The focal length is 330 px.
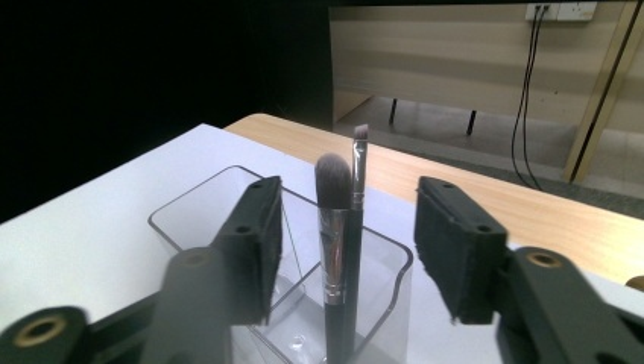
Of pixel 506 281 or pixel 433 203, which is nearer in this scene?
pixel 506 281

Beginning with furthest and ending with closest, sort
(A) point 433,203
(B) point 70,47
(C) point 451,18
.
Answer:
1. (C) point 451,18
2. (B) point 70,47
3. (A) point 433,203

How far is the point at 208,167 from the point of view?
40.6cm

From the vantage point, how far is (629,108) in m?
1.039

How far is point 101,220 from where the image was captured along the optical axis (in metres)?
0.349

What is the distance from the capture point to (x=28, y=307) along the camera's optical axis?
267 mm

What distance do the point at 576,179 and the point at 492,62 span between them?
1.873ft

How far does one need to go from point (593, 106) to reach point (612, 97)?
0.181ft

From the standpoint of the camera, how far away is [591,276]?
0.721ft

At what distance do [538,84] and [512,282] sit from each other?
4.422ft

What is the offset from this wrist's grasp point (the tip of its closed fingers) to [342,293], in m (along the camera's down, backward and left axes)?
(0.045, -0.039, -0.001)

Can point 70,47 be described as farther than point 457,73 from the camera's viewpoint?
No

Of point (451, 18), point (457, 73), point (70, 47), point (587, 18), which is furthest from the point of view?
point (457, 73)

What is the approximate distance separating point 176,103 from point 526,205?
3.041 feet

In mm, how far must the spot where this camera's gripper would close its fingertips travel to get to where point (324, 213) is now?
38

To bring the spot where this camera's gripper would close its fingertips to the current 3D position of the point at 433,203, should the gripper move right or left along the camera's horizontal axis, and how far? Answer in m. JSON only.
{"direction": "right", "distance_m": 0.021}

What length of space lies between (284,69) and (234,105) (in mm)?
232

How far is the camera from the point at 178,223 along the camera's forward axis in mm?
186

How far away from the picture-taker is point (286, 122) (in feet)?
1.752

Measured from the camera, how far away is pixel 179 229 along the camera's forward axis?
0.613 feet

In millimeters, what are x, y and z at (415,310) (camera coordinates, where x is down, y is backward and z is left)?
(86, -218, -62)

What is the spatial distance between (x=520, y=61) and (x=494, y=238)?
132.0 cm

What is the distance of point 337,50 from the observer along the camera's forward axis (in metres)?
1.567

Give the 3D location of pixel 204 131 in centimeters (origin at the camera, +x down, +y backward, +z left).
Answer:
(-7.5, -49.6, 17.6)

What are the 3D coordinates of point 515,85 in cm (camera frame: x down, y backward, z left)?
(-34.5, -118.4, -70.2)

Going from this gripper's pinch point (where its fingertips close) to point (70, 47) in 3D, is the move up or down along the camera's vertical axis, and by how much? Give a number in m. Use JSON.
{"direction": "up", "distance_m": 0.301}

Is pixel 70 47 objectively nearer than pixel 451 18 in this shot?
Yes
